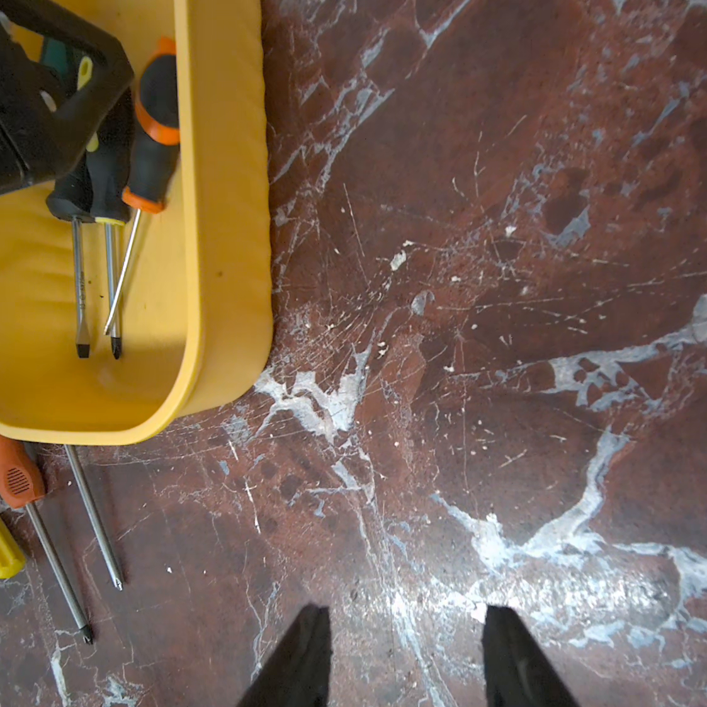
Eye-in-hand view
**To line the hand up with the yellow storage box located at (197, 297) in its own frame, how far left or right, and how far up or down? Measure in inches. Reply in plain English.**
Aligning the claw with the yellow storage box located at (197, 297) in the gripper frame takes 3.1 inches left and 1.7 inches up.

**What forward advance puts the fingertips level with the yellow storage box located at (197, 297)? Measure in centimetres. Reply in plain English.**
Ignoring sideways offset, the yellow storage box located at (197, 297) is ahead of the fingertips along the tool axis by 9.3 centimetres.

